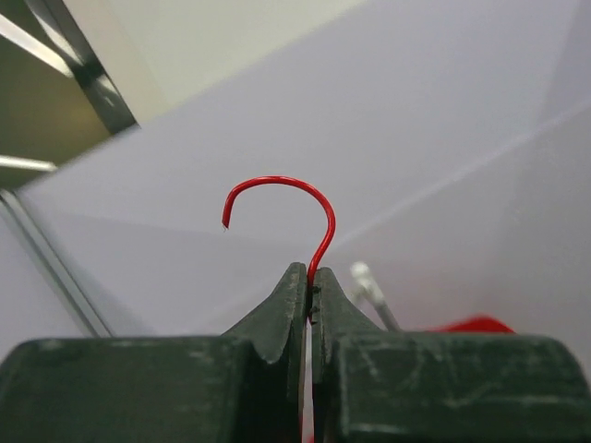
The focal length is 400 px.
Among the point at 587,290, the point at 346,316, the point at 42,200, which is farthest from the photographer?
the point at 587,290

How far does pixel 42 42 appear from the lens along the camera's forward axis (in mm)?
809

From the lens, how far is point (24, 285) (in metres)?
0.70

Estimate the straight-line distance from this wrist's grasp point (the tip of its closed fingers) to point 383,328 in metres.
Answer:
0.53

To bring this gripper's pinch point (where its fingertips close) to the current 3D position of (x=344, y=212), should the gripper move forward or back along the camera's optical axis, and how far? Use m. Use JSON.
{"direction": "forward", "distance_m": 0.583}

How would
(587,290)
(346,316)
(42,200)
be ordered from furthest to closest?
1. (587,290)
2. (42,200)
3. (346,316)

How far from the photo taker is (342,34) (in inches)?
27.79

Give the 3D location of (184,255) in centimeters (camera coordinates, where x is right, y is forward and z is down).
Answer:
(-19.9, 72.6, 6.1)

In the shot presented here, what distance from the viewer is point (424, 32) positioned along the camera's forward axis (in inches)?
27.89

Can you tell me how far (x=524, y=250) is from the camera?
74.3cm

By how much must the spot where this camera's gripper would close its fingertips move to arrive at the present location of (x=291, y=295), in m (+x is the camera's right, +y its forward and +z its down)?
(-0.006, -0.040, 0.002)

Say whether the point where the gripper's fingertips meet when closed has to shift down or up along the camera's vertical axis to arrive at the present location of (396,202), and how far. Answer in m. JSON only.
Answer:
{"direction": "up", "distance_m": 0.054}

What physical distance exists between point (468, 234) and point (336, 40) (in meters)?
0.43

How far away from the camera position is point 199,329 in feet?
2.42

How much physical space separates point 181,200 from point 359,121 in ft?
1.15

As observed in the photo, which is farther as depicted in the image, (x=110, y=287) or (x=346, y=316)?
(x=110, y=287)

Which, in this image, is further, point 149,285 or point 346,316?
point 149,285

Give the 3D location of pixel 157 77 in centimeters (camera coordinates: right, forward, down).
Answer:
(-26.5, 78.0, -27.7)

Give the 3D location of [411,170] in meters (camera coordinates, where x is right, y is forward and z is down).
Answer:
(0.215, 0.731, -0.095)

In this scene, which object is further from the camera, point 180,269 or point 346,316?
point 180,269

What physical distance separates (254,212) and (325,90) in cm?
25.3

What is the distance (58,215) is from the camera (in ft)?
2.32

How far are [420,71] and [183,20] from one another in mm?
460

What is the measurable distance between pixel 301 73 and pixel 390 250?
0.36 m

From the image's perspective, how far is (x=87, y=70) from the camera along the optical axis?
780 mm

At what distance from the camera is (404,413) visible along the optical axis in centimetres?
3.0

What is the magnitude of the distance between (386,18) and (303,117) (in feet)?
0.76
